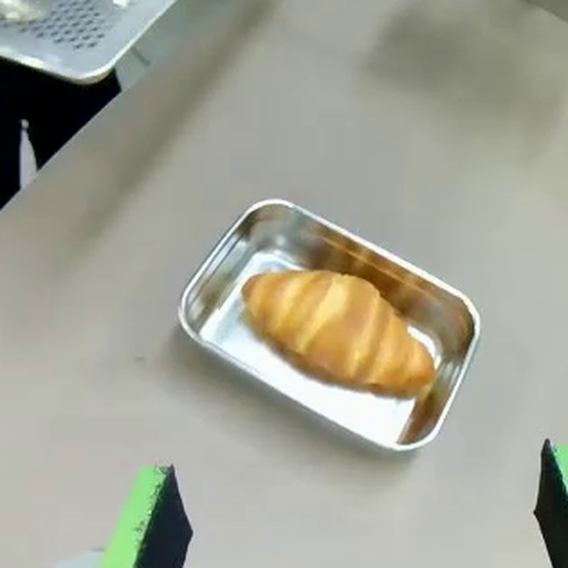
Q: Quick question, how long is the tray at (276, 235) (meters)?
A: About 0.19 m.
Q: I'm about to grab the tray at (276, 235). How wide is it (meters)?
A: About 0.12 m.
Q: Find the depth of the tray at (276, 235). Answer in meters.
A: About 0.48 m.
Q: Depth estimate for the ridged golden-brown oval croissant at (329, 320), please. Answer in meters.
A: About 0.44 m.
